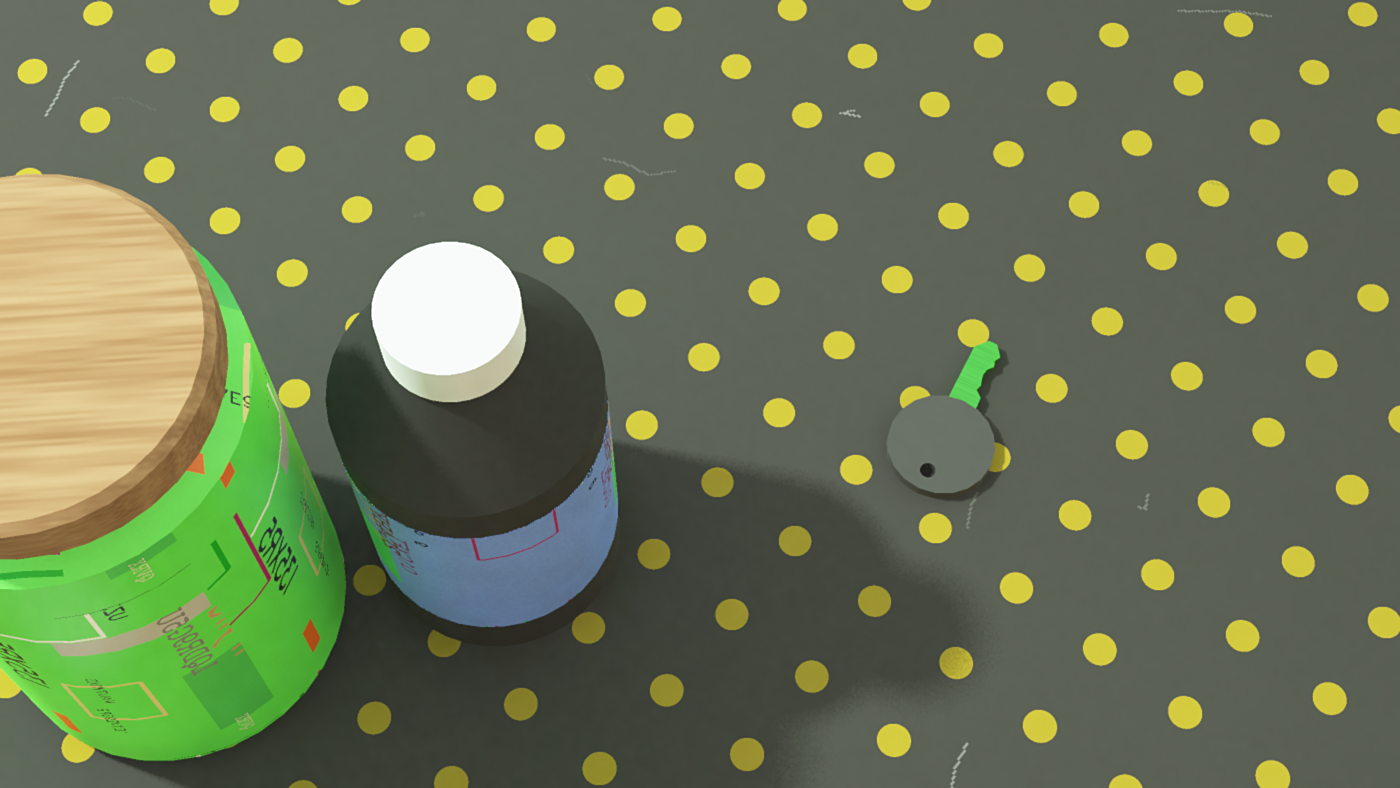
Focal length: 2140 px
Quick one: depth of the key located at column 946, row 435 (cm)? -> 55.0cm
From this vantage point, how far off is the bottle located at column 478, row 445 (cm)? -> 44.4cm
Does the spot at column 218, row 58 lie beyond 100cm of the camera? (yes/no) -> No
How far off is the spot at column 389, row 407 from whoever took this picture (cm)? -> 44.5cm
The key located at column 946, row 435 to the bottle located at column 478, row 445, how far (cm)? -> 15.2cm
